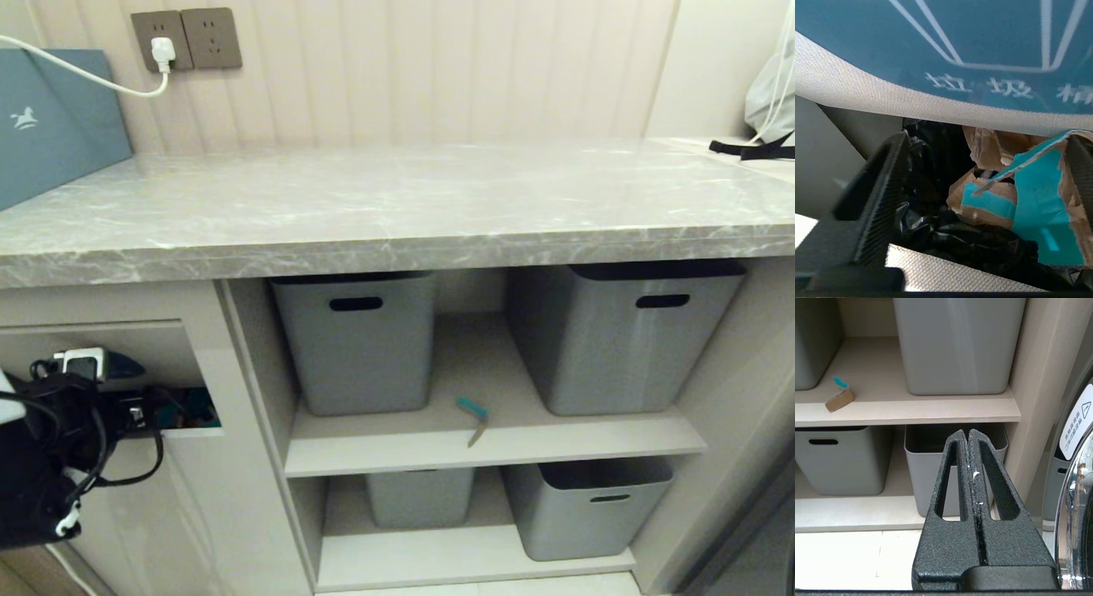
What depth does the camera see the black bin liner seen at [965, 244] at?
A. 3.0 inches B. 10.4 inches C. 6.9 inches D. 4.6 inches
C

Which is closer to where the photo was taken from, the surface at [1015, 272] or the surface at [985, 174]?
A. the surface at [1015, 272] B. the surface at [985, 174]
A

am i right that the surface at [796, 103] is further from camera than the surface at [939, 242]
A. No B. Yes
B

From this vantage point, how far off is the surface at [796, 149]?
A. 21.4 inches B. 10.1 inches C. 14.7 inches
B

